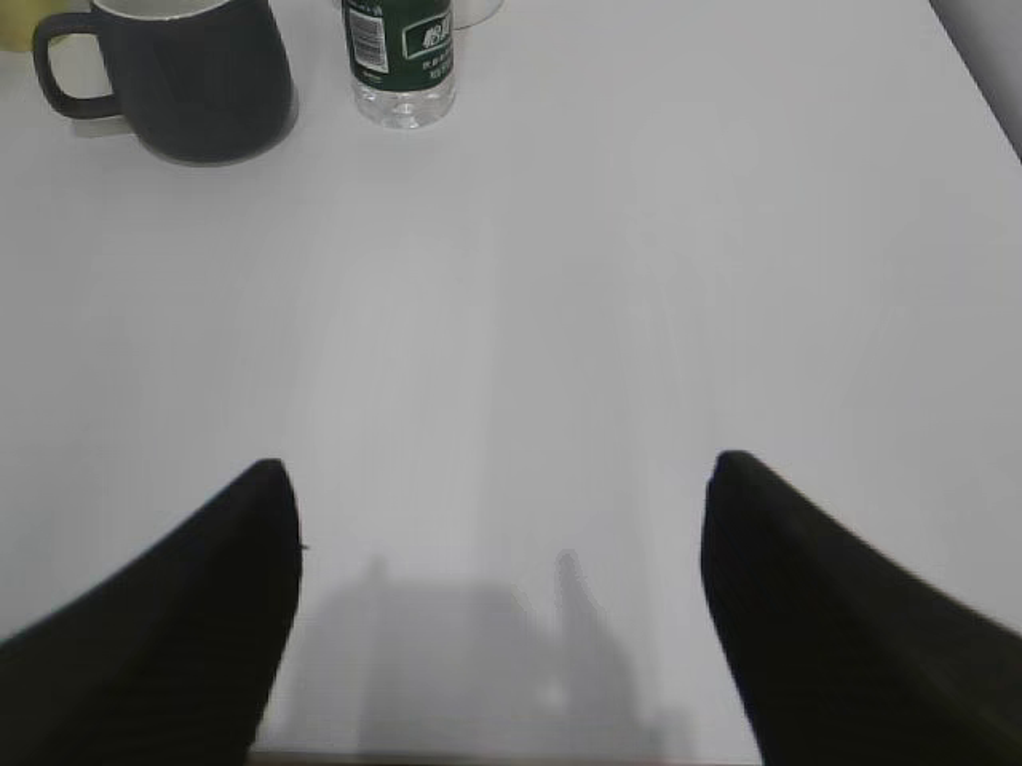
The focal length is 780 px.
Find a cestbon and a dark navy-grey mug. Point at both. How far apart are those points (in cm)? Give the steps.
Cestbon: at (401, 55), depth ≈ 39.3 cm
Dark navy-grey mug: at (184, 82), depth ≈ 36.0 cm
Offset across the image ≈ 9.8 cm
Depth offset = 39.3 - 36.0 = 3.3 cm
Distance = sqrt(offset across the image^2 + depth offset^2) = sqrt(9.8^2 + 3.3^2) = 10.3 cm
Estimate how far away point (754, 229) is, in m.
0.380
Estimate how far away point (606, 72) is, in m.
0.458
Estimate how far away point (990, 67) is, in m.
0.486
